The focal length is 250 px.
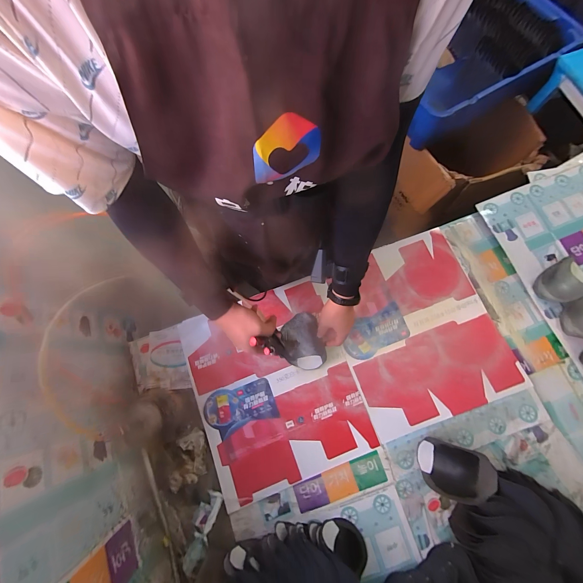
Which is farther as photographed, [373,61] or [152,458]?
[152,458]

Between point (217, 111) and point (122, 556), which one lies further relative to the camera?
point (122, 556)

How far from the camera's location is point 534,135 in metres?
1.021

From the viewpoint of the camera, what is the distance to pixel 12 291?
1.524 ft

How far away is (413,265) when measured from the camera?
0.720 meters

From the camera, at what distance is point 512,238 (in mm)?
734

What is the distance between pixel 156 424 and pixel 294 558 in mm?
402

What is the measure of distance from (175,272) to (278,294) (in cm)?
33.1

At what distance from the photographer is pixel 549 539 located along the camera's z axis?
480mm

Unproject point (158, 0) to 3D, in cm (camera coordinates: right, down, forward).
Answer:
(-8.2, -18.0, 15.7)

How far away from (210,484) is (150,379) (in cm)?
29.2

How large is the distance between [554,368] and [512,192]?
0.506 m

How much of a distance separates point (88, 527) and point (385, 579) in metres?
0.623

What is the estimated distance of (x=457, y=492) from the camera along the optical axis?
0.540 meters

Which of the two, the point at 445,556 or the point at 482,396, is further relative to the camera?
the point at 482,396

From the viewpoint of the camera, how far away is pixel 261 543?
0.558 m

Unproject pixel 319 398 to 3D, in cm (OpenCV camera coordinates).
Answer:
(7.2, 27.3, 65.0)

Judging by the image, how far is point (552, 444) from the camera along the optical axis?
61.0 cm

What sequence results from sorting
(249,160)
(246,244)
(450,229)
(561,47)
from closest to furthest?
(249,160)
(246,244)
(450,229)
(561,47)

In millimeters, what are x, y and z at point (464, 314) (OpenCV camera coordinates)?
(470, 62, 688)

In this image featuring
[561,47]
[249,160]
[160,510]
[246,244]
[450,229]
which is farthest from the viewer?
[561,47]

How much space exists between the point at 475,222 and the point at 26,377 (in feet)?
3.621

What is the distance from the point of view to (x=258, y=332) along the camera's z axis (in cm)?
44.6
